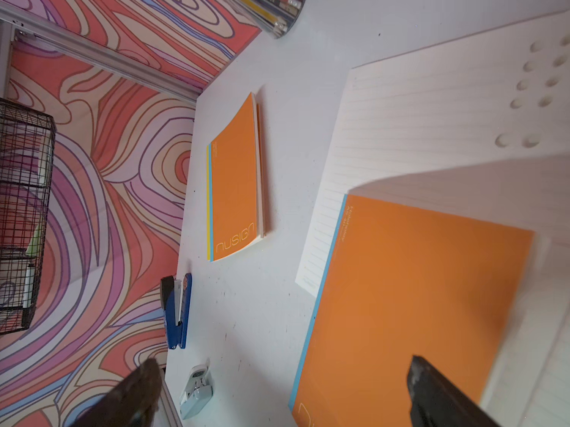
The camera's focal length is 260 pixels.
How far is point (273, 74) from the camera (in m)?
0.384
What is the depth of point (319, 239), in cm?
26.4
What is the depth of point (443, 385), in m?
0.077
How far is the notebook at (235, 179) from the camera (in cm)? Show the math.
Physical span ~ 21.7 cm
Edges: (235, 115), (236, 251)
Apparent span = sqrt((236 - 235)**2 + (251 - 115)**2) = 136 px
Distance = focal length * physical span / apparent span = 260 * 21.7 / 136 = 41.5 cm
